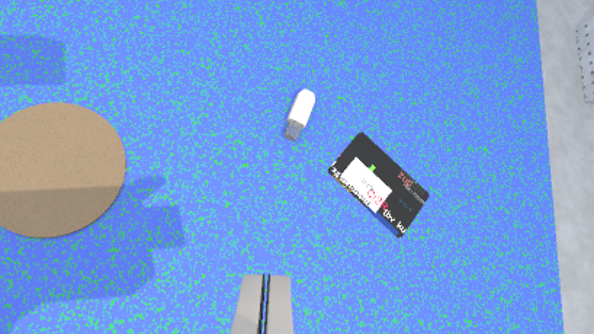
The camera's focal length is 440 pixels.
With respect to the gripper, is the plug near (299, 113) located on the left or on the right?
Right
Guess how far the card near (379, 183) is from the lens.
395 mm
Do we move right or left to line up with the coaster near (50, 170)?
Left
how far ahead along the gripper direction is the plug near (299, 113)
242 mm
